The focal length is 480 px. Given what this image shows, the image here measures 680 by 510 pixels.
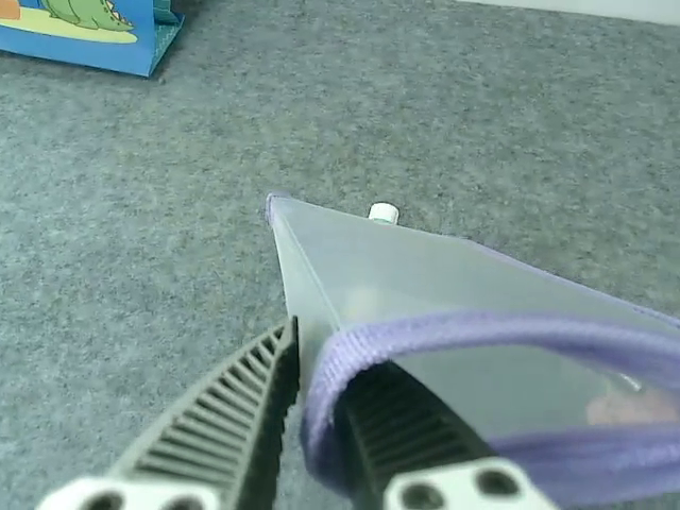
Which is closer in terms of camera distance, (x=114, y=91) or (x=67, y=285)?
(x=67, y=285)

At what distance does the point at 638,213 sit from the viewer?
34.1cm

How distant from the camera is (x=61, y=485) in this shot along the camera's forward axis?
262mm

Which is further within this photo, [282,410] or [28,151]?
[28,151]

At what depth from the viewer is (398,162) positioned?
362 millimetres

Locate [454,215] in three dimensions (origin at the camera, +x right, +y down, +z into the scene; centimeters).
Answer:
(8.2, -2.9, 34.0)

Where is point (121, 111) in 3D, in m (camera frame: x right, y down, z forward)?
(-0.174, -0.116, 0.386)

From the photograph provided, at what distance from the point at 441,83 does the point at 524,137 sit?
3.26 inches

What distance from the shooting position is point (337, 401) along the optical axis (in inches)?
4.07

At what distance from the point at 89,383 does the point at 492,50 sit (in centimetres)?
40.2

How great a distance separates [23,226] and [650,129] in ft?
1.55

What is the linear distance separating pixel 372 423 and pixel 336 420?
0.01 m

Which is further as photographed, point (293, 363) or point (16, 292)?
point (16, 292)

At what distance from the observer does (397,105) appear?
389 mm

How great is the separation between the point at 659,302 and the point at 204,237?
303 mm

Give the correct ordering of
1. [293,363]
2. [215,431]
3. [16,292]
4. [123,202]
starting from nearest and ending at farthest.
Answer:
[215,431]
[293,363]
[16,292]
[123,202]

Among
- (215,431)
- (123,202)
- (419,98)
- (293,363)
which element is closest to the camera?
(215,431)

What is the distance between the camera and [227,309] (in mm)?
308

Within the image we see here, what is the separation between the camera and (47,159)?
364 mm

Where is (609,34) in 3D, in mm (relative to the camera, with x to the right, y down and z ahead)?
(242, -198, 428)

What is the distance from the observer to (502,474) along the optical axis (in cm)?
7.4

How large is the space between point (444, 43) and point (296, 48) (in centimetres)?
13.0

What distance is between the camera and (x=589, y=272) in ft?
1.05
